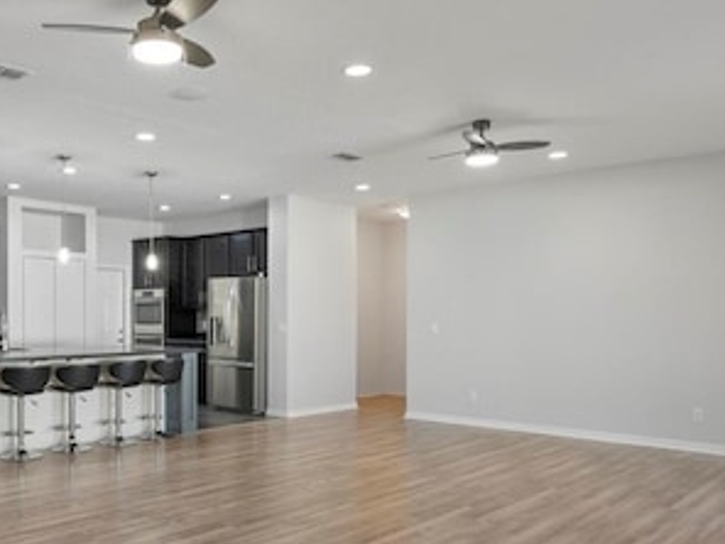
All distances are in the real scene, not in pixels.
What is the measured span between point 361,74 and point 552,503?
3.25 metres

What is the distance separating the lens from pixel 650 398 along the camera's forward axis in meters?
8.03

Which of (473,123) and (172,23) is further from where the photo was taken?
(473,123)

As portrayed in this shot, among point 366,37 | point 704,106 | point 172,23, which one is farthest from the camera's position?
point 704,106

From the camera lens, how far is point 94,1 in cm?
349

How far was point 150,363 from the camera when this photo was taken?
7138mm

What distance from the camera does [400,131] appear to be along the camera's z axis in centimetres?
636

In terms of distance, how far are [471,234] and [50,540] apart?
654 centimetres

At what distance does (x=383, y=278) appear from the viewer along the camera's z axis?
12558mm

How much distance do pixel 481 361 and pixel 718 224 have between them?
2.80 m

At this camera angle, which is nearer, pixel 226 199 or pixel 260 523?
pixel 260 523

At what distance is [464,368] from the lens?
30.3ft

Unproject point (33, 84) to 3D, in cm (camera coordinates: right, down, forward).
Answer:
(-223, -128, 464)

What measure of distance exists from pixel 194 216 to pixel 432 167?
4.71m

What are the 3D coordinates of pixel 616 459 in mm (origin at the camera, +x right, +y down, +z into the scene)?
(2259, 1753, 7123)

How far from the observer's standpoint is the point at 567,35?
4385 millimetres

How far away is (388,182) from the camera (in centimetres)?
872

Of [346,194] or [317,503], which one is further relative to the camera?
[346,194]

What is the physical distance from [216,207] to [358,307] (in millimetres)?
3023

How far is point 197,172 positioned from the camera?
308 inches

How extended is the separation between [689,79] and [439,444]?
13.0 feet

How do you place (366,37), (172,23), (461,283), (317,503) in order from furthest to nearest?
1. (461,283)
2. (317,503)
3. (366,37)
4. (172,23)

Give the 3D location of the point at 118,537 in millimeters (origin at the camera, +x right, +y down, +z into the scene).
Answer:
(-1431, 1567, 3954)
